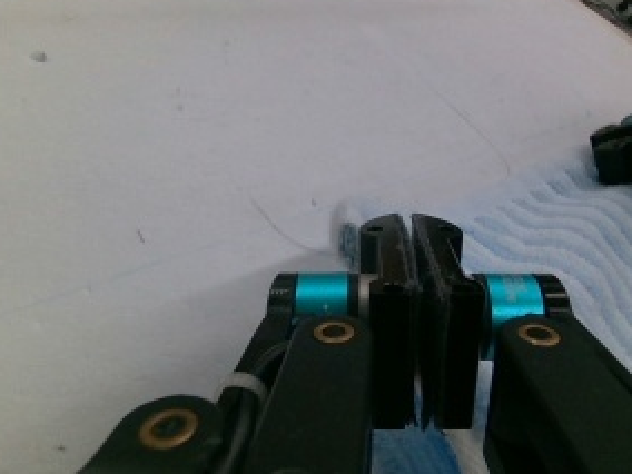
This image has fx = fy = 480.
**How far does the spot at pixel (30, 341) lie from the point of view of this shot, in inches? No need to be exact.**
5 in

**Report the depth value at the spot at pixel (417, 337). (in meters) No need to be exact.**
0.08 m

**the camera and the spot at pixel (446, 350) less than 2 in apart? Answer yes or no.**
No

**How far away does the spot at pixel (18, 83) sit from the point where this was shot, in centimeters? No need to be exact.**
19 cm

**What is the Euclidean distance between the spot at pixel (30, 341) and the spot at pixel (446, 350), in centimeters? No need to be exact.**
11 cm

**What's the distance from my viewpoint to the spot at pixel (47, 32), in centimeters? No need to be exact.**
22 cm

